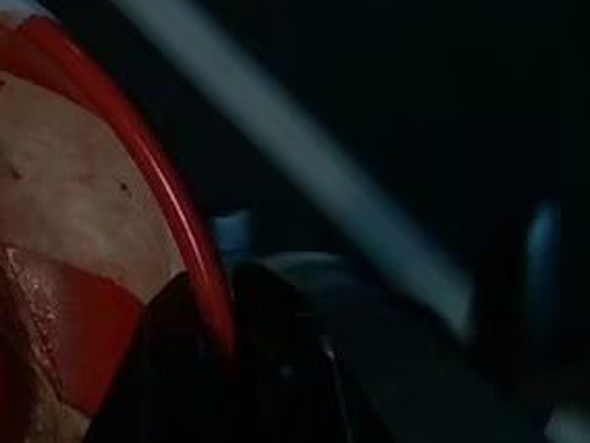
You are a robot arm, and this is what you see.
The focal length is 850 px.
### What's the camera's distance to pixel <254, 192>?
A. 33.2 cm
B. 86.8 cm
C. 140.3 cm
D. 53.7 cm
D

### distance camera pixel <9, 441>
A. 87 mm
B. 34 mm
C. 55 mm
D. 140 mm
D

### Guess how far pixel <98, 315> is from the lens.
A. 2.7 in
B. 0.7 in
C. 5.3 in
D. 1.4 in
C

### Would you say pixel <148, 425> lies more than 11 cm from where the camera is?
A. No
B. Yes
A

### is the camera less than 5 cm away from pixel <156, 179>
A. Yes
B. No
B

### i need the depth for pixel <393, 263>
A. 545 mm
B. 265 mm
A

